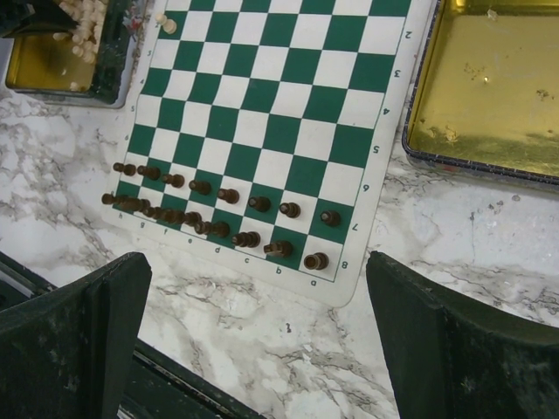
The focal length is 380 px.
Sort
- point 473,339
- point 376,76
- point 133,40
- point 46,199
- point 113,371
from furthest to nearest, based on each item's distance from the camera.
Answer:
point 46,199 → point 133,40 → point 376,76 → point 113,371 → point 473,339

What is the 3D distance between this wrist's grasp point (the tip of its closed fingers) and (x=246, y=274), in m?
0.252

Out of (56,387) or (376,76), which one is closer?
(56,387)

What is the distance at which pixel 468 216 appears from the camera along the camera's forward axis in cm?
32.3

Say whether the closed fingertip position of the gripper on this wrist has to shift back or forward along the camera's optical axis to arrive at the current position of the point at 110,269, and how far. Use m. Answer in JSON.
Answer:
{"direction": "back", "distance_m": 0.030}

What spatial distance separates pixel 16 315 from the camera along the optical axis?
0.084 m

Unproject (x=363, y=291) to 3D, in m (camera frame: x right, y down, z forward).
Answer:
(0.077, 0.075, 0.350)

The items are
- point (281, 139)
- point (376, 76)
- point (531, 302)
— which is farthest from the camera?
point (281, 139)

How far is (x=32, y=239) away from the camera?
531 mm

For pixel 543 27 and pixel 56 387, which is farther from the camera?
pixel 543 27

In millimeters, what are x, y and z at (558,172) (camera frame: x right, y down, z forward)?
(217, -29, 298)

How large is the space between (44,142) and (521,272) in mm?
602

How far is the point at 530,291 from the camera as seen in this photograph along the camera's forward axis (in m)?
0.301

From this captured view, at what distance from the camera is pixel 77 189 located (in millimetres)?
505

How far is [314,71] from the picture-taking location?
1.268 ft

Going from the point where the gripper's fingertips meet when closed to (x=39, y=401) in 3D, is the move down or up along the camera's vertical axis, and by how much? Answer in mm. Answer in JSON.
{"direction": "down", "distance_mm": 21}

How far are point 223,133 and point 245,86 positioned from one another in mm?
56

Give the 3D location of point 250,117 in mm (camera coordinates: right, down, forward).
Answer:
(-32, -100, 411)

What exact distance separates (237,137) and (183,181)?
82 millimetres

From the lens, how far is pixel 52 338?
3.25 inches

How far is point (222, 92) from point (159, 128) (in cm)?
9.3

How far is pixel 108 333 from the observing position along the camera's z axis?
0.110 m

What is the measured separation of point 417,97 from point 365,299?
0.181m

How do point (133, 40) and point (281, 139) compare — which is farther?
point (133, 40)

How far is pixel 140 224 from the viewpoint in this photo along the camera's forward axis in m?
0.456

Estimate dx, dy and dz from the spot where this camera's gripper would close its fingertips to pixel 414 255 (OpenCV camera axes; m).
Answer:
(0.128, 0.021, 0.187)

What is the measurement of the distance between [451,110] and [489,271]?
14.0 cm
